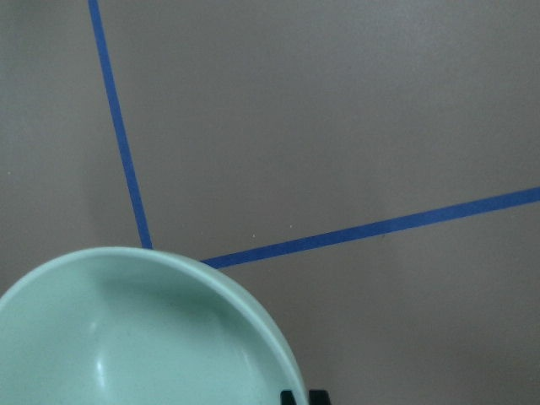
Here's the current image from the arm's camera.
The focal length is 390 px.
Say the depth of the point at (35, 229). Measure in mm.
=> around 369mm
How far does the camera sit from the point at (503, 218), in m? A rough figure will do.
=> around 0.27m
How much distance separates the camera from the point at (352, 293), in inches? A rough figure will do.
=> around 12in
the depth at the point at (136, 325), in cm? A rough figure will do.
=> around 19cm
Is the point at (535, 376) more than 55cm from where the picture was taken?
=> nope
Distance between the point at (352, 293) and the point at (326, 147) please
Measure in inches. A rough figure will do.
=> around 5in
